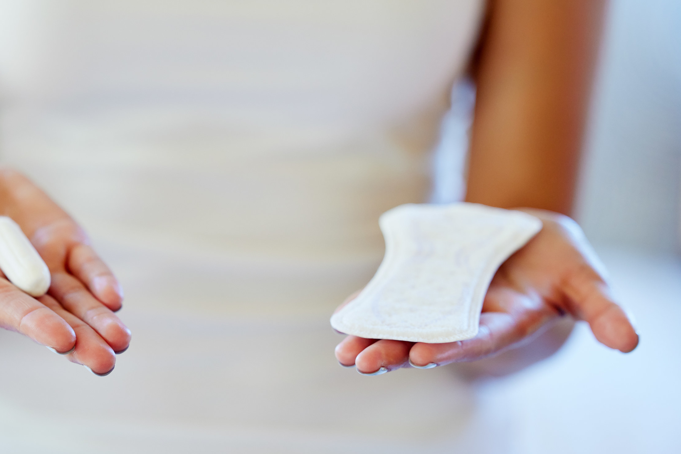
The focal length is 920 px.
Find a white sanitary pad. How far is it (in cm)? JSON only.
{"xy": [434, 271], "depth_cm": 47.6}
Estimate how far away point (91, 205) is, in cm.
50.2
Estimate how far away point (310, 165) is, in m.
0.506
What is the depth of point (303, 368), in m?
0.483
